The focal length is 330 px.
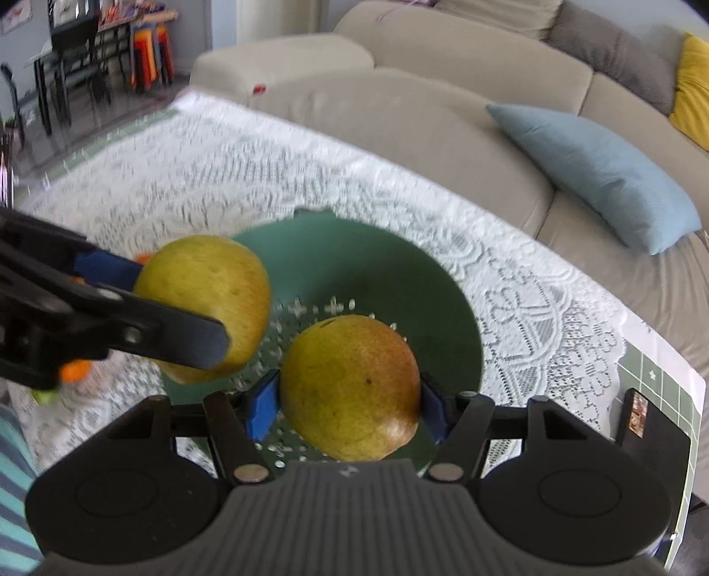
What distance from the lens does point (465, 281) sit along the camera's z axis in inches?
13.30

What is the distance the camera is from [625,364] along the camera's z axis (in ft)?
0.935

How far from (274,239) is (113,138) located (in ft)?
2.009

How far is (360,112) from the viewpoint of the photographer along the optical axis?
60.4cm

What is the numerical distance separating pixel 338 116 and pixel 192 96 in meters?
0.416

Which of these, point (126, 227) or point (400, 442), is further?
point (126, 227)

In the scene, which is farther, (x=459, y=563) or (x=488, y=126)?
(x=488, y=126)

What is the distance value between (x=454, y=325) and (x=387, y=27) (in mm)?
1260

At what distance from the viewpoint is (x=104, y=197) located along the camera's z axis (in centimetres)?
38.7

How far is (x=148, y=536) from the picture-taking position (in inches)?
1.37

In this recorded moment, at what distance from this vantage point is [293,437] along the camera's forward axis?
0.225 meters

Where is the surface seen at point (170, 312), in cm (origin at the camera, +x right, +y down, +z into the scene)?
(-5.7, 0.4, 9.6)

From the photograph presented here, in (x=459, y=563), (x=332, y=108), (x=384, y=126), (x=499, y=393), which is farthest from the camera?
(x=332, y=108)

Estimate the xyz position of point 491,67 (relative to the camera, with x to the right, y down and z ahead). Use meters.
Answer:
(0.468, -0.759, 0.823)

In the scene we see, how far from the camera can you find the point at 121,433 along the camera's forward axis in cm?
6.2

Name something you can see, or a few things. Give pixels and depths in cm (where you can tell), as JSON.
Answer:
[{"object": "green strainer bowl", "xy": [443, 301], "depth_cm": 22.6}, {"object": "dark box", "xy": [656, 439]}]

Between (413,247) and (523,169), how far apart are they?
1.510 feet

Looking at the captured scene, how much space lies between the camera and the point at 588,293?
1.148ft
